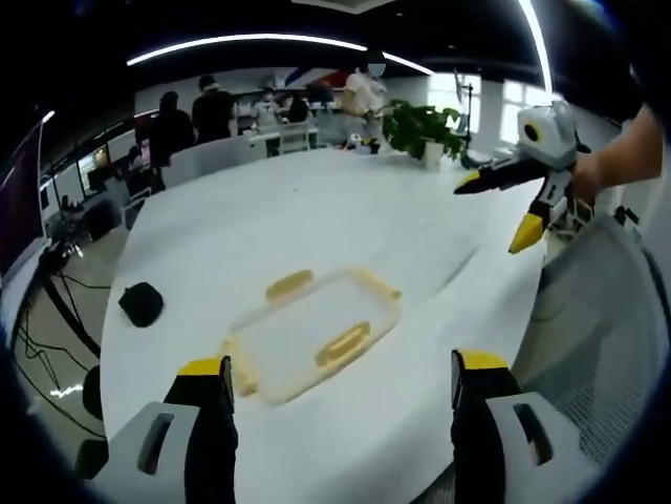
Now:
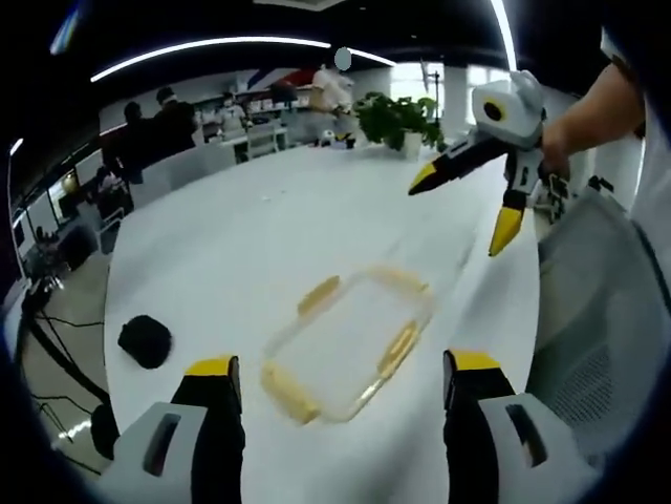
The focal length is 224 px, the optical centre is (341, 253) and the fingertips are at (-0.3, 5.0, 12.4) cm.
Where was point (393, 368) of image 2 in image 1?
[338, 365]
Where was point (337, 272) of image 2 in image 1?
[314, 267]
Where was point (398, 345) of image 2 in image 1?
[341, 344]
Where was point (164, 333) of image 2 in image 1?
[157, 299]
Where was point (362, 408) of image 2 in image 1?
[298, 395]
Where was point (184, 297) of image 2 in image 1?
[184, 273]
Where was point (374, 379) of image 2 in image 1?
[319, 371]
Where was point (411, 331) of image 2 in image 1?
[360, 334]
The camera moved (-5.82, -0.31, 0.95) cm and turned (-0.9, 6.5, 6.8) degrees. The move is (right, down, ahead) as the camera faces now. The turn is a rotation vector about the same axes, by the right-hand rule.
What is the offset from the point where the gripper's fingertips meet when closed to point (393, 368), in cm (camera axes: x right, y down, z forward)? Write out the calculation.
Match in image 1: (338, 365)
Lens distortion: too large to triangulate
Depth ≈ 17.0 cm
Right of the camera ≈ 4.5 cm
Down from the camera ≈ 9.8 cm
From the fingertips = (right, down, depth) − fingertips = (4.5, 9.8, 17.0) − (-0.3, 5.0, 12.4) = (4.8, 4.8, 4.6) cm
Between the fingers? no
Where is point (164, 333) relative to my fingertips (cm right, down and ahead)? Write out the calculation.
Match in image 1: (157, 299)
Lens distortion: too large to triangulate
Depth ≈ 19.3 cm
Right of the camera ≈ -21.5 cm
Down from the camera ≈ 9.7 cm
From the fingertips = (right, down, depth) − fingertips = (-21.5, 9.7, 19.3) − (-0.3, 5.0, 12.4) = (-21.2, 4.7, 6.9) cm
Between the fingers? no
